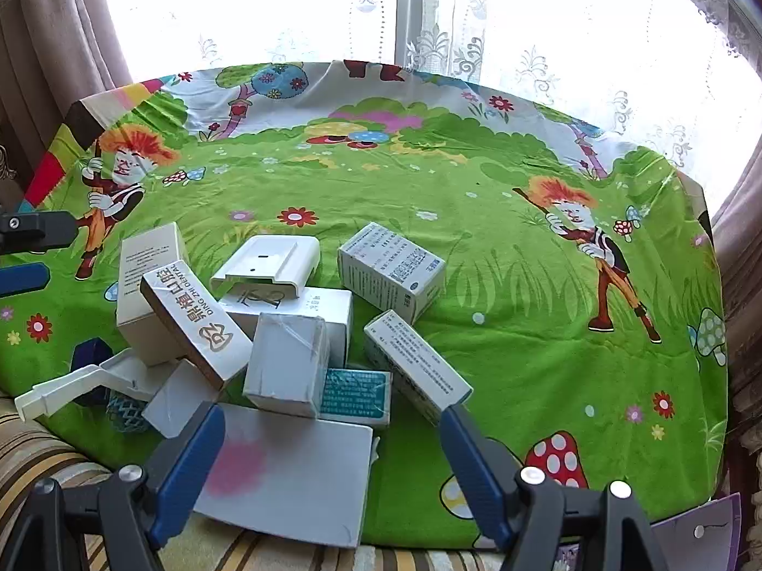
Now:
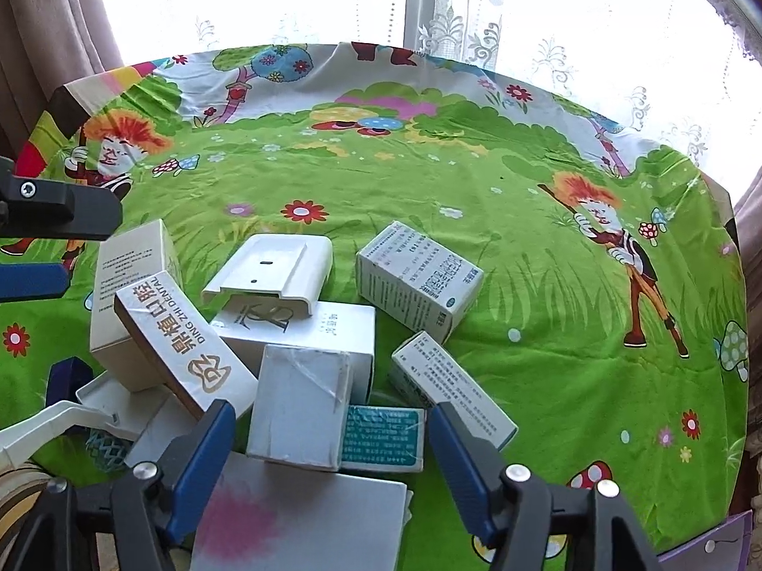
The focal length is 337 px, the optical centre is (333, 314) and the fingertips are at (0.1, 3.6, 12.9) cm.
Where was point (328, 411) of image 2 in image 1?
[307, 359]
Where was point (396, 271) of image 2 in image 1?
[369, 262]
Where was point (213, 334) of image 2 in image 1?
[219, 309]
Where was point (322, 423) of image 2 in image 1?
[302, 370]
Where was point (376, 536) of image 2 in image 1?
[347, 472]
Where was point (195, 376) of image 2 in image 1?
[204, 339]
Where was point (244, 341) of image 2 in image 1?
[244, 314]
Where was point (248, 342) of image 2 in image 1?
[247, 315]
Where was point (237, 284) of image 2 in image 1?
[239, 272]
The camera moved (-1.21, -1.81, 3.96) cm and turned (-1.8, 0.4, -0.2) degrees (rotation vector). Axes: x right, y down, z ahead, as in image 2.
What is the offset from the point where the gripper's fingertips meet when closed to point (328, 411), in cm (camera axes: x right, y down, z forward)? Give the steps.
Match in image 1: (307, 359)
Lens distortion: small
With the camera's turn undone = (307, 359) rotated by (1.8, -0.4, 0.2) degrees = (305, 348)
Shift in y = 348 - 411 = -63 px
Pixels from centre = 348 - 314 = 34 px
Depth = (focal length * move down - pixels from centre * move ahead) / shift = (337 * (-1.81) - 34 * 3.96) / (-63) = (-609.97 - 134.64) / (-63) = -744.61 / (-63) = 11.8 cm
Right of the camera = (x - centre x) * depth / focal length = (328 - 333) * 11.8 / 337 = -0.2 cm
Down from the camera = (y - centre y) * depth / focal length = (411 - 314) * 11.8 / 337 = 3.4 cm
From the fingertips = (right, down, depth) - fingertips = (-0.2, 3.4, 11.8) - (0.1, 3.6, 12.9) = (-0.3, -0.2, -1.1) cm
Would closing now pinch that exact spot? yes
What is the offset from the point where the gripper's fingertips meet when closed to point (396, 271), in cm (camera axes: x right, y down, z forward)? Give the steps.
Match in image 1: (369, 262)
Lens distortion: small
With the camera's turn undone = (369, 262) rotated by (1.8, -0.4, 0.2) degrees = (367, 251)
Shift in x = 367 - 396 = -29 px
Pixels from centre = 367 - 333 = 34 px
Depth = (focal length * move right - pixels from centre * move ahead) / shift = (337 * (-1.21) - 34 * 3.96) / (-29) = (-407.77 - 134.64) / (-29) = -542.41 / (-29) = 18.7 cm
Right of the camera ≈ 3.6 cm
Down from the camera ≈ -2.5 cm
From the fingertips = (right, down, depth) - fingertips = (3.6, -2.5, 18.7) - (0.1, 3.6, 12.9) = (3.5, -6.1, 5.8) cm
Would closing now pinch that exact spot? no
